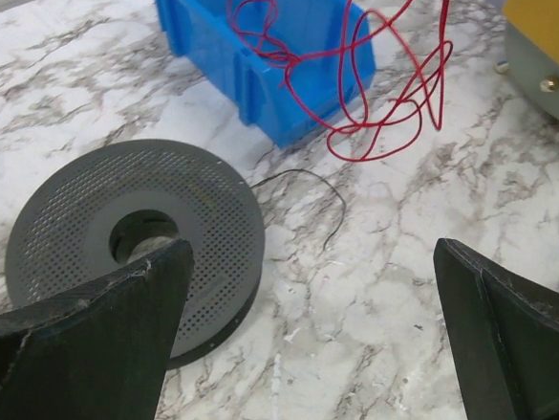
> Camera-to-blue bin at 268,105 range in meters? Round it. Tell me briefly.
0.43m.
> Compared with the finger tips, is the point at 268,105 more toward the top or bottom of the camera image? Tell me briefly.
The point at 268,105 is closer to the top edge than the finger tips.
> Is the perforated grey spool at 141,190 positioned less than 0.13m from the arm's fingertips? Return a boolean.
false
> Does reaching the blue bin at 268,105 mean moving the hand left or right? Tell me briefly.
Left.
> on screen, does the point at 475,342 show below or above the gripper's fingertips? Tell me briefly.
In the frame, the point at 475,342 is below the gripper's fingertips.
